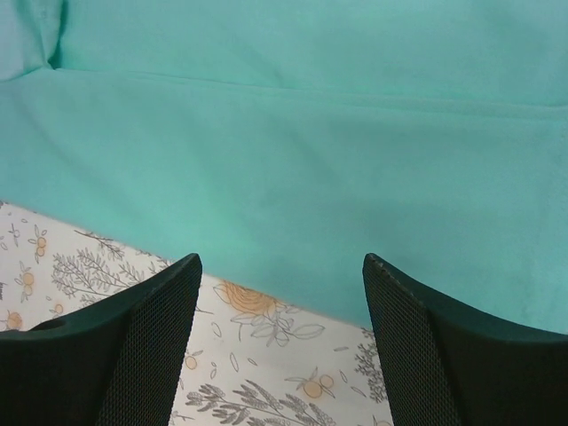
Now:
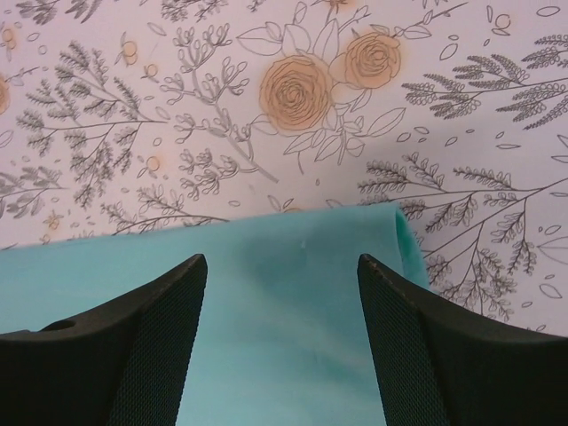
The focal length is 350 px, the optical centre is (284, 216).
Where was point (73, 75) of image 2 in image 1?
out of view
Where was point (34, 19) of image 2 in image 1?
out of view
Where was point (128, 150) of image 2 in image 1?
out of view
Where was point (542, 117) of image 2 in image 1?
out of view
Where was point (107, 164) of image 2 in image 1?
out of view
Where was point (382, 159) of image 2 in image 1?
out of view
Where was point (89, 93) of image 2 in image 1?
out of view
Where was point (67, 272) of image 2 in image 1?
[196, 47]
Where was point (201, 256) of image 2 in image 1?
on the gripper
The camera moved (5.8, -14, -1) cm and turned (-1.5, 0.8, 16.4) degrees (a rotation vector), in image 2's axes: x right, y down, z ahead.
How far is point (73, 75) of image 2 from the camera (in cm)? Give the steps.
In image 1: out of view, so can't triangulate
Estimated depth ~ 22.1 cm
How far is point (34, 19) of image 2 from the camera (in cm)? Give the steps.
In image 1: out of view, so can't triangulate
Estimated depth ~ 22.5 cm
